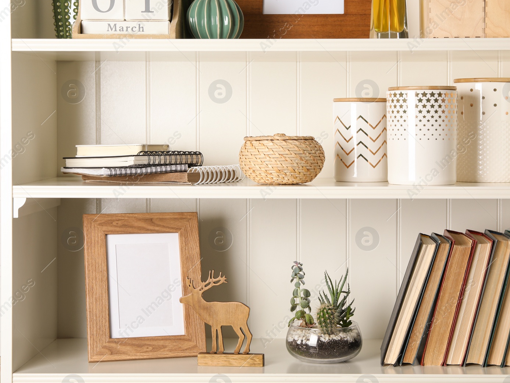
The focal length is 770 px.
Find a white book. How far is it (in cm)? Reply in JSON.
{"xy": [116, 150], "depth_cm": 113.7}
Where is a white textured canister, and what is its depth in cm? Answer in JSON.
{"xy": [491, 129], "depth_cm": 115.2}
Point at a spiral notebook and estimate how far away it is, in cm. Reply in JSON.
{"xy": [179, 176], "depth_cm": 113.3}
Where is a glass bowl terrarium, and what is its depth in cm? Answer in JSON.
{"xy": [326, 326], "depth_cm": 113.1}
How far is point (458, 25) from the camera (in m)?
1.120
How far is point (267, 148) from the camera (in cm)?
110.9
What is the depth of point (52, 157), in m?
1.250
